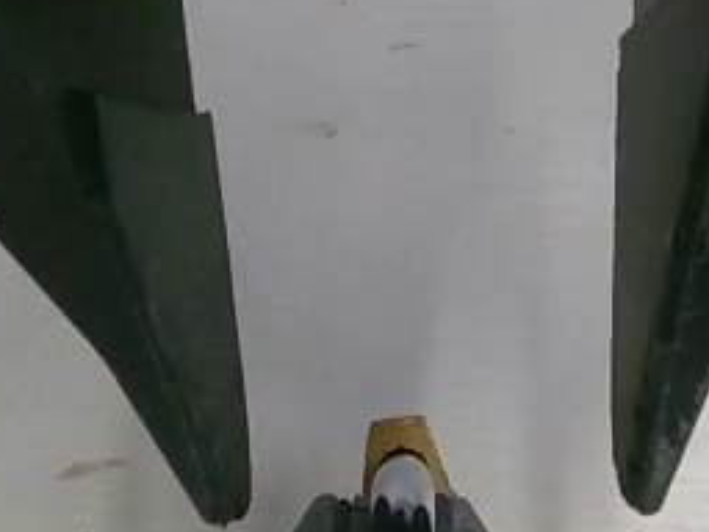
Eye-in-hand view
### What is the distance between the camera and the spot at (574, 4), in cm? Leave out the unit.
28.1

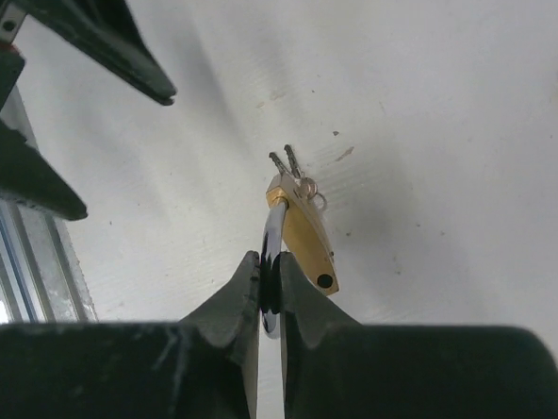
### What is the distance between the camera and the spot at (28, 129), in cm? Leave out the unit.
31.2

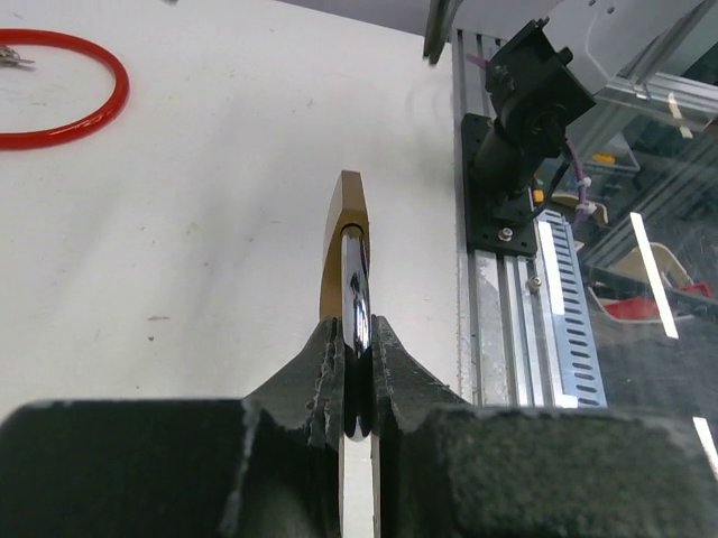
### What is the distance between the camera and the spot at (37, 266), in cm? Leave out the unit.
32.7

